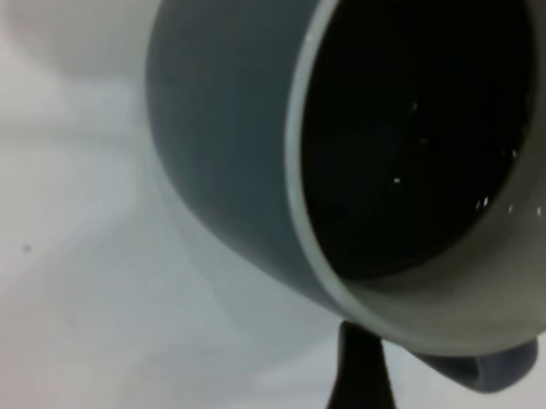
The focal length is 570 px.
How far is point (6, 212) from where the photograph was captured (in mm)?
159

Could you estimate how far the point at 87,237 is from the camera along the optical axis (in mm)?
170

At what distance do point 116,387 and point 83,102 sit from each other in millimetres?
93

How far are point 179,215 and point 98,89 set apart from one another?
4.5cm

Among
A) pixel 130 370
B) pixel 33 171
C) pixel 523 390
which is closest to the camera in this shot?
pixel 33 171

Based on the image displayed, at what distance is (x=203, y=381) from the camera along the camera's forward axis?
20.0 cm

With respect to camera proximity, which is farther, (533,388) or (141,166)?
(533,388)

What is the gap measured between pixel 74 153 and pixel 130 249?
1.34 inches

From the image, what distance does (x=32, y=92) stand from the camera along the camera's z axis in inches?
6.04

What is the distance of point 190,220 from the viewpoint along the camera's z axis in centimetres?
18.1

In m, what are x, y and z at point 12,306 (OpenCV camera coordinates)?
(-0.076, 0.030, 0.168)

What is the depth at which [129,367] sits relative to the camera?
0.616ft

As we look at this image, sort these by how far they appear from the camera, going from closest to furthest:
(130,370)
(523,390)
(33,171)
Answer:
(33,171)
(130,370)
(523,390)

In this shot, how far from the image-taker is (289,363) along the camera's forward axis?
0.213 metres

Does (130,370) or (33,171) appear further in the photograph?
(130,370)

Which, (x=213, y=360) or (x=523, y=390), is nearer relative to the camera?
(x=213, y=360)

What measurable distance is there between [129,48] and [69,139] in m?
0.030

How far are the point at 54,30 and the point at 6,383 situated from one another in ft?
0.343

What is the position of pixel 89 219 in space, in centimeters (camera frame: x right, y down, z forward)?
(-5.4, 0.4, 16.9)

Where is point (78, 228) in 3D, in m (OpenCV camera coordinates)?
(-0.057, 0.007, 0.168)

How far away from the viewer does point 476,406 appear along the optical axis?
26.0cm

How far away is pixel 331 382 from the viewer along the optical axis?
223 mm

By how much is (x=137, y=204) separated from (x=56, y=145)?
1.12 inches
